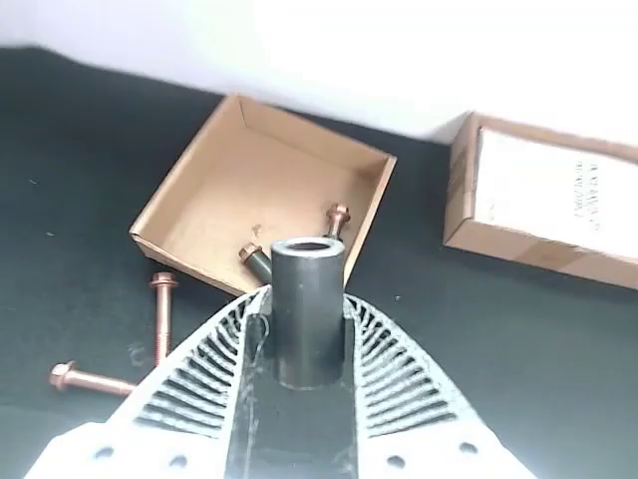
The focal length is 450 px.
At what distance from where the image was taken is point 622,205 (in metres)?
0.38

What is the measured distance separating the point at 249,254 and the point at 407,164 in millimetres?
179

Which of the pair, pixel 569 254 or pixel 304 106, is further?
pixel 304 106

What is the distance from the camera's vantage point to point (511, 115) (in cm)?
39.9

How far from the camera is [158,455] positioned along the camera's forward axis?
0.245ft

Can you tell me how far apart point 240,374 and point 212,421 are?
0.01 metres

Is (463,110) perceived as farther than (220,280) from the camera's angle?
Yes

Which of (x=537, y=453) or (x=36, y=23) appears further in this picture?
(x=36, y=23)

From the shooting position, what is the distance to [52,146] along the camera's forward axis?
0.40 meters

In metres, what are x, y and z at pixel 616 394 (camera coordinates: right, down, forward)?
(0.237, 0.127, 0.354)

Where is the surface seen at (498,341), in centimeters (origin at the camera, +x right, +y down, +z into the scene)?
(14.8, 8.7, 36.4)

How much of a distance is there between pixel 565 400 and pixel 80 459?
37.2 centimetres

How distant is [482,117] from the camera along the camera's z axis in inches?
15.89

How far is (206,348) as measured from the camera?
0.344 ft

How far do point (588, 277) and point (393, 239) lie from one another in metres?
0.17

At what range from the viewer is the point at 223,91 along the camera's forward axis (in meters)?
0.44

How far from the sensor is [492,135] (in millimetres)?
405

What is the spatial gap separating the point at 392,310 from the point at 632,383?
0.20m

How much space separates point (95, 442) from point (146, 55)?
16.30 inches

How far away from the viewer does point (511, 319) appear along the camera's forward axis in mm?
373

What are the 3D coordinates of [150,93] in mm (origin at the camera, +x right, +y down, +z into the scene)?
(-158, -134, 437)
